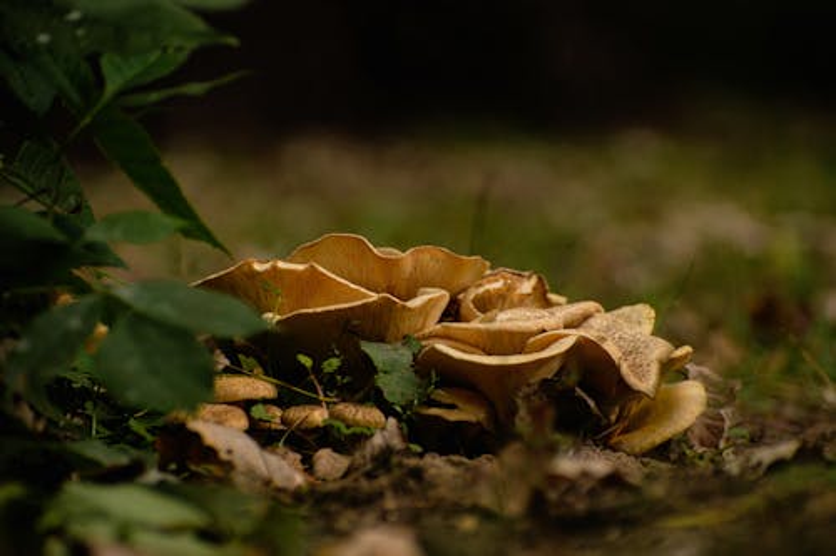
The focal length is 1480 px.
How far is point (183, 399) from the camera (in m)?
0.578
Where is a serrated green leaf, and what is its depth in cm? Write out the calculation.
Position in the image: (191, 308)
Opposite edges: (114, 289), (266, 326)
Apparent size = √((266 - 114)² + (326 - 289)²) = 156 px
Real size ≈ 6.2 cm
Distance from the camera = focal length × real size / apparent size = 1480 × 6.2 / 156 = 58.8 cm
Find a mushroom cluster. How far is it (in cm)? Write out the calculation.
Position in the image: (477, 334)
Opposite edges: (196, 284), (703, 399)
Apparent size = √((703 - 196)² + (399 - 284)²) = 520 px
Real size ≈ 25.3 cm
Distance from the camera = focal length × real size / apparent size = 1480 × 25.3 / 520 = 72.0 cm
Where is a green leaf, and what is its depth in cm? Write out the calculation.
Position in the image: (121, 508)
Opposite edges: (50, 505), (208, 516)
Apparent size = √((208 - 50)² + (516 - 505)²) = 158 px
Real size ≈ 6.0 cm
Distance from the camera = focal length × real size / apparent size = 1480 × 6.0 / 158 = 56.2 cm
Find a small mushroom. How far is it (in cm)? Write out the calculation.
Position in the image: (509, 328)
Opposite edges: (422, 341), (602, 309)
Apparent size = √((602 - 422)² + (341 - 309)²) = 183 px
Real size ≈ 8.7 cm
Distance from the camera = focal length × real size / apparent size = 1480 × 8.7 / 183 = 70.4 cm
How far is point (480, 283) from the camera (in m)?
0.762
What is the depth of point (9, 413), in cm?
62.7
